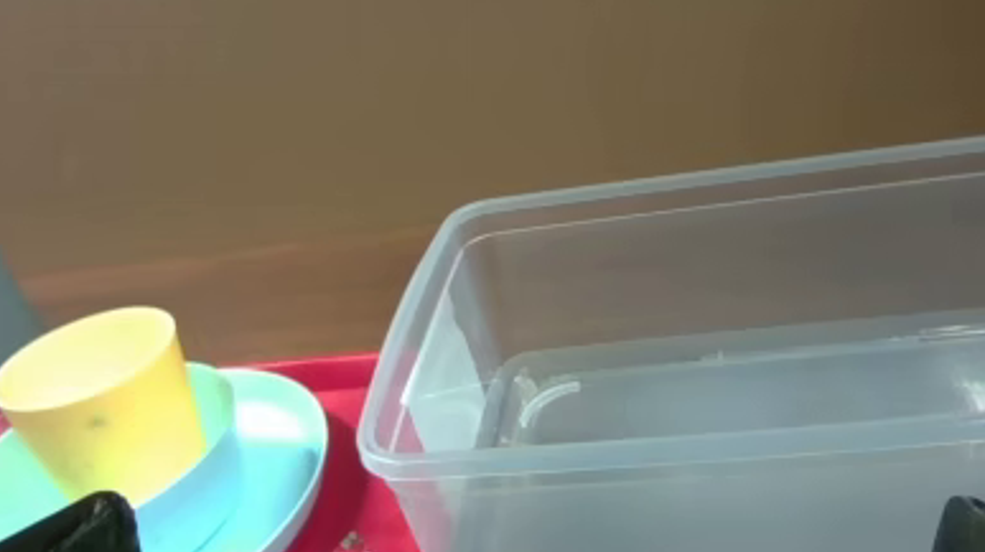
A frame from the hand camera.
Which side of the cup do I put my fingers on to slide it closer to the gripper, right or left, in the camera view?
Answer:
left
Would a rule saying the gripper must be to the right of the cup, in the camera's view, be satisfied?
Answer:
yes
